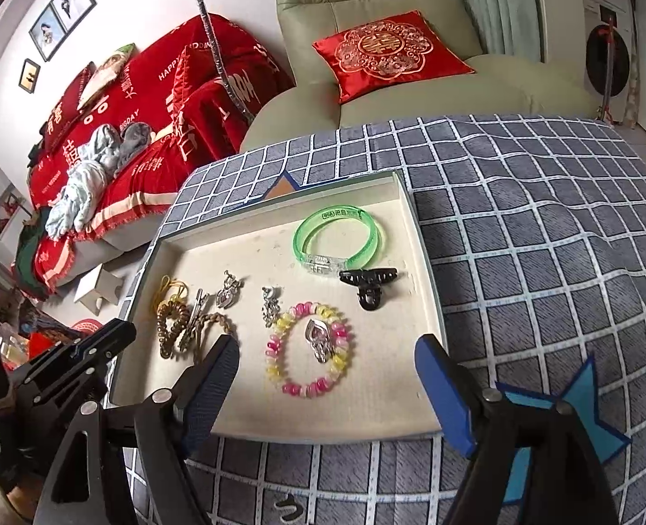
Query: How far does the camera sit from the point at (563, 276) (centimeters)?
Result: 16.1 cm
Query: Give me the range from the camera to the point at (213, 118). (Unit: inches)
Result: 28.6 in
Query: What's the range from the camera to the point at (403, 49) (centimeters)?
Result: 62.3 cm
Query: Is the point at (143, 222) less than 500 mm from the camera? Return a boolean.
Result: false
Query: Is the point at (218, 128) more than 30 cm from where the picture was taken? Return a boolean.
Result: true
